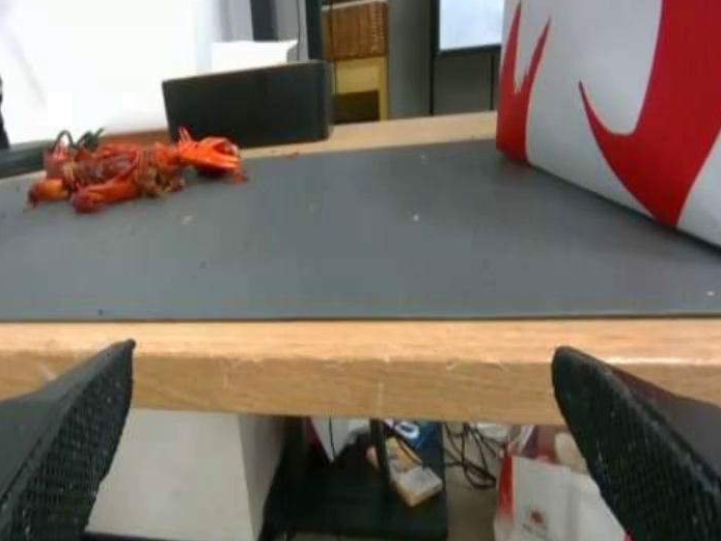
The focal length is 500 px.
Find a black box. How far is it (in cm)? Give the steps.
Pixel: (246, 102)
Edge pixels: (166, 117), (332, 99)
Span in the image = sqrt((332 - 166)^2 + (117 - 99)^2) = 167 px
Physical span ≈ 23.9 cm
Distance = focal length * physical span / span in the image = 500 * 23.9 / 167 = 71.6 cm
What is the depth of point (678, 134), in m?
0.25
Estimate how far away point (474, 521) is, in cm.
122.8
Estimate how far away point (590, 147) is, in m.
0.32
